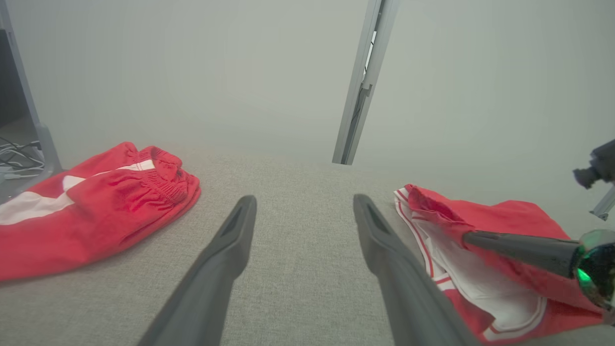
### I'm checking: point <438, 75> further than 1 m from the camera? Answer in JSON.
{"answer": false}

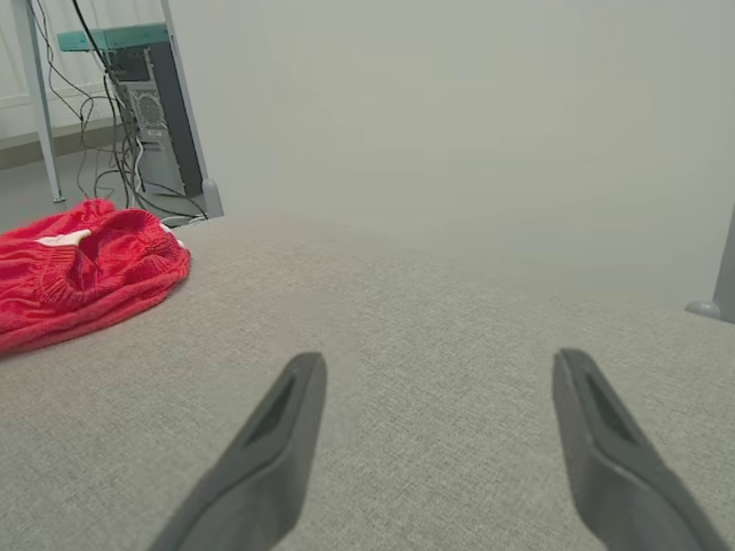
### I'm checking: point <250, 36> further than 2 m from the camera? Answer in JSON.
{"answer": false}

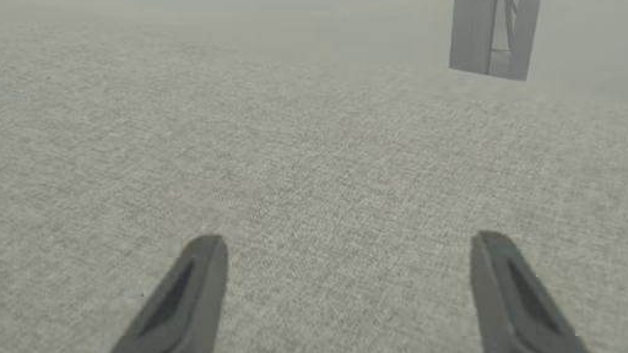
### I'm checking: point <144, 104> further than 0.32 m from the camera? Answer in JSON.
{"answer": false}

